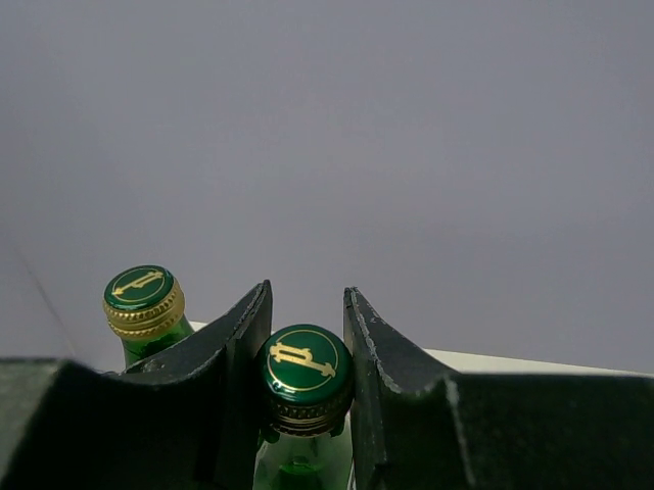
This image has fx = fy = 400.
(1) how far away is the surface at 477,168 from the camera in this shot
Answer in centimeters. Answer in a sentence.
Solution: The depth of the surface at 477,168 is 40.0 cm.
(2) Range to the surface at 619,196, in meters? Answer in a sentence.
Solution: The camera is separated from the surface at 619,196 by 0.394 m.
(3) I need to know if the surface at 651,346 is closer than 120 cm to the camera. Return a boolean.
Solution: True
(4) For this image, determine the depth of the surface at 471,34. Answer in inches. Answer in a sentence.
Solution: The surface at 471,34 sits 12.9 in from the camera.
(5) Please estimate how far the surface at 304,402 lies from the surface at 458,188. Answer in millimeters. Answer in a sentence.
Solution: distance from the surface at 304,402 to the surface at 458,188 is roughly 360 mm
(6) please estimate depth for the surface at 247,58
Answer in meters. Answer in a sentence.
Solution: The distance from the camera to the surface at 247,58 is 0.370 m.
